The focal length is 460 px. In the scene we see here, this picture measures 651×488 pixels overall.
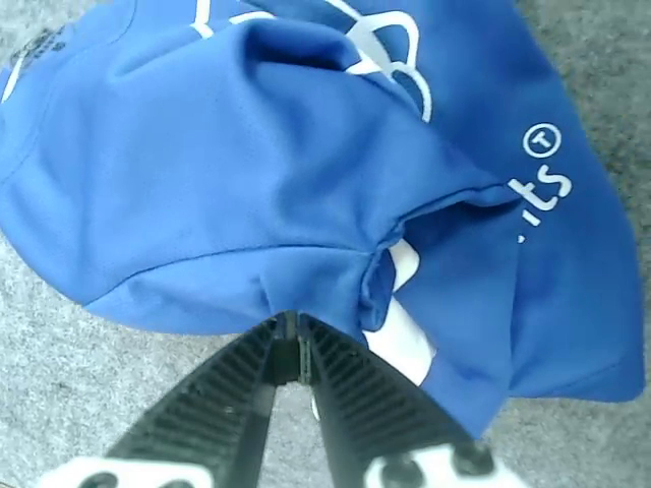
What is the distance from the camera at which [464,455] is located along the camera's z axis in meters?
0.076

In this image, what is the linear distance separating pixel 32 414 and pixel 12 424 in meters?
0.016

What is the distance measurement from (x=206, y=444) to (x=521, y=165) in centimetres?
14.8

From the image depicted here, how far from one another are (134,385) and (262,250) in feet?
0.535

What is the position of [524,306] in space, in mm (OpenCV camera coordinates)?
(82, 25, 189)

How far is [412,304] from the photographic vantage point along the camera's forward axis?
171 millimetres

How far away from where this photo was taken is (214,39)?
0.406ft

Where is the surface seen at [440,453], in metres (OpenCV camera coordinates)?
(0.020, 0.035, 0.077)

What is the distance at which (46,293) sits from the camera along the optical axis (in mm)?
244

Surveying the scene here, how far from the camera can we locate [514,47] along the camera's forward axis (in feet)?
0.529

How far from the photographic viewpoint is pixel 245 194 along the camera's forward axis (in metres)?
0.129

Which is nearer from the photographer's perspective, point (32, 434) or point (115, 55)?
point (115, 55)

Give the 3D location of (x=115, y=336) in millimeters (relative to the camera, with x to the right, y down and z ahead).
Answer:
(-111, 48, 245)

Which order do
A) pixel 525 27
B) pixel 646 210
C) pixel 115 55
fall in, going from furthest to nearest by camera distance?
pixel 646 210, pixel 525 27, pixel 115 55

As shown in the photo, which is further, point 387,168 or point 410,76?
point 410,76

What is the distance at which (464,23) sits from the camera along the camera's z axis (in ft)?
0.523

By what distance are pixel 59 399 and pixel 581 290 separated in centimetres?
26.7

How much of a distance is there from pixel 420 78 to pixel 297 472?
0.207m

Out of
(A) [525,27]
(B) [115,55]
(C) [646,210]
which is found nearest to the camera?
(B) [115,55]

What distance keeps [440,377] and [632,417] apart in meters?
0.104

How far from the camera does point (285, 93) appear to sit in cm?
12.9

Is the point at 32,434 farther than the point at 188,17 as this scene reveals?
Yes

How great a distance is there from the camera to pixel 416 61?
0.543ft
